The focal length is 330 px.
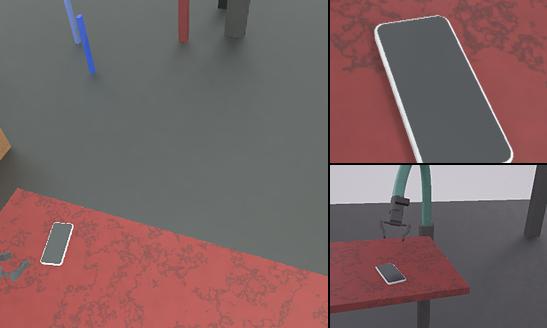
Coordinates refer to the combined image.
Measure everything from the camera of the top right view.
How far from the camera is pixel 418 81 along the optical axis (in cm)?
26.1

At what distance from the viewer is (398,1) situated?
312 mm

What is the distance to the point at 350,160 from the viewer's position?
0.227m

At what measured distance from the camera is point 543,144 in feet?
0.871

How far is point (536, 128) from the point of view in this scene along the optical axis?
0.271 m

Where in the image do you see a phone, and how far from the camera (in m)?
(441,102), 0.256 m

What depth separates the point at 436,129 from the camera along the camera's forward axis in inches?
9.58

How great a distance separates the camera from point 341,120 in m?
0.240
